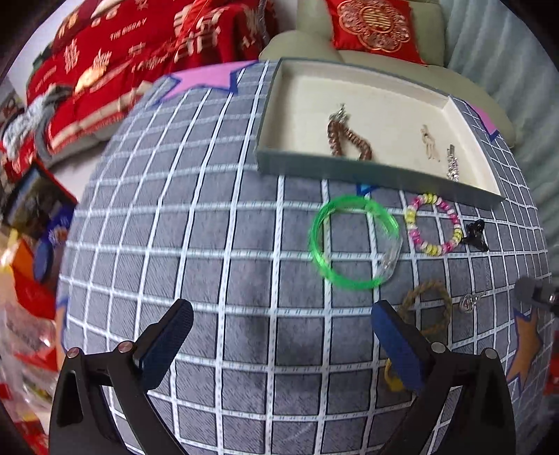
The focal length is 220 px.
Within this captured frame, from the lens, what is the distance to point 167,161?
0.207 m

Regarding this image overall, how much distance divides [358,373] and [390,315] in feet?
0.258

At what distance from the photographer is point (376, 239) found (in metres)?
0.169

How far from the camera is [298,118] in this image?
21.8cm

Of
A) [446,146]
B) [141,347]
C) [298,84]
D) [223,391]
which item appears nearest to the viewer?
[141,347]

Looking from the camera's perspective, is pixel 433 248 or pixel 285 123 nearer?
pixel 433 248

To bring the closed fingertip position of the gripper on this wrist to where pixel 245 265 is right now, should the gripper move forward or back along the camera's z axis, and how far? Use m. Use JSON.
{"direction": "forward", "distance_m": 0.033}

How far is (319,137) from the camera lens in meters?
0.207

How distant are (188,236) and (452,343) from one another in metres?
0.256

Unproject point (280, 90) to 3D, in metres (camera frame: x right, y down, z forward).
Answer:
(-0.002, -0.198, 0.237)

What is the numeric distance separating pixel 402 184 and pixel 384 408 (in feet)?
0.645

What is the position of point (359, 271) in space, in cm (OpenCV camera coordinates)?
(6.1, 2.4, 16.0)

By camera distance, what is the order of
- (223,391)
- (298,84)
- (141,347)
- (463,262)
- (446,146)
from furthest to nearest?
(298,84), (446,146), (463,262), (223,391), (141,347)

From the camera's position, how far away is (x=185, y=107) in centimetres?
24.4

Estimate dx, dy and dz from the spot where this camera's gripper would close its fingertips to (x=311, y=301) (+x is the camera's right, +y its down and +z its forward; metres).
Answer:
(0.022, 0.010, 0.022)

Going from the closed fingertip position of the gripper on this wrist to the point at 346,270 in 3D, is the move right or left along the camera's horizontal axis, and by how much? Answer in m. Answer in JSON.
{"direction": "right", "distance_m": 0.050}

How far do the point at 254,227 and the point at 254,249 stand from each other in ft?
0.062

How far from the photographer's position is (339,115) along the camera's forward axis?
212mm

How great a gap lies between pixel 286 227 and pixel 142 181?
0.171 m

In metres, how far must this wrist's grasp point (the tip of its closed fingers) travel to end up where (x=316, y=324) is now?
0.040

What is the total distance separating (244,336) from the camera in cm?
14.5

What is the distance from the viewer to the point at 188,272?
0.533 feet

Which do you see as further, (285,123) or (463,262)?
(285,123)

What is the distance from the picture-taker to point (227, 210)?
0.593 feet

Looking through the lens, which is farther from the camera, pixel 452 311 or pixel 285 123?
pixel 285 123

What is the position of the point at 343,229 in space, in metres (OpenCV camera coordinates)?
(0.051, -0.009, 0.173)

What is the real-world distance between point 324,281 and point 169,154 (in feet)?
0.697
